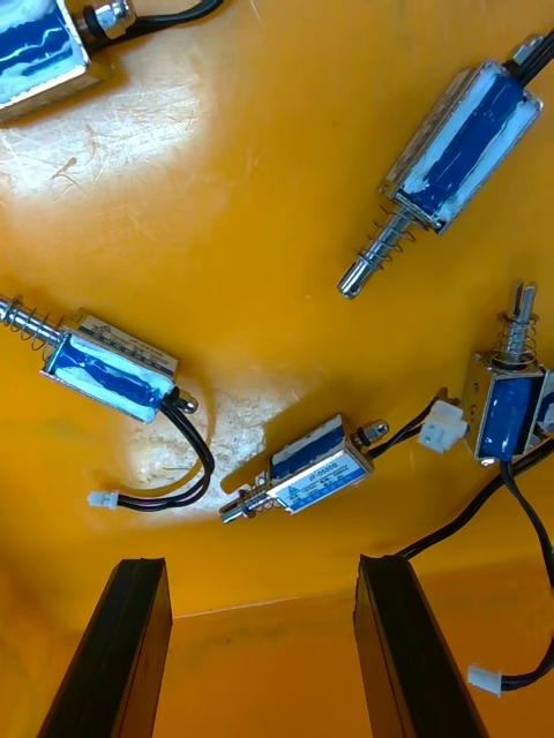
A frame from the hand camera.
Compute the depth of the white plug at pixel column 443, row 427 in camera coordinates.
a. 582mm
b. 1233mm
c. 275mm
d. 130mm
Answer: d
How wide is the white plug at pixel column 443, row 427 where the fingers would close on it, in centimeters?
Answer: 1.2cm
